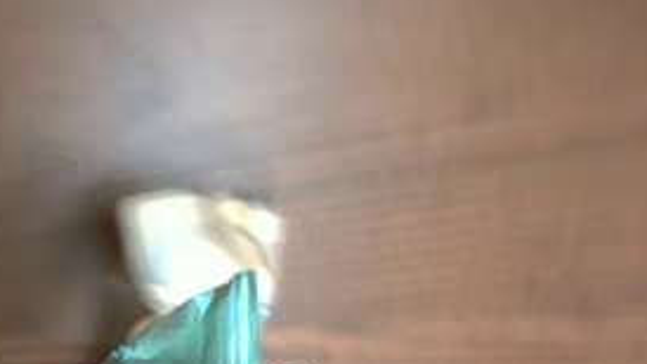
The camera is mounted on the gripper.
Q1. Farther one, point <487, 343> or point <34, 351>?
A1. Point <487, 343>.

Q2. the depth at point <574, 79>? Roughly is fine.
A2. 18 inches.

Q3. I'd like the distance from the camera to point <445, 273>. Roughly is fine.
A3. 17 inches.

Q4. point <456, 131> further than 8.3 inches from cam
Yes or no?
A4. Yes.

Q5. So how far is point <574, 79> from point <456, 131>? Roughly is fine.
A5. 3 inches.

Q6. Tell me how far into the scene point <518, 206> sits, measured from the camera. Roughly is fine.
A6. 18 inches.

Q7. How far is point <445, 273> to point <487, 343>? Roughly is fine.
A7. 2 inches.

